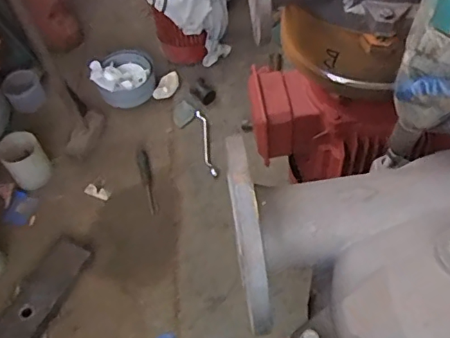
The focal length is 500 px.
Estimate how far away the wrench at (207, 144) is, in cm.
148.6
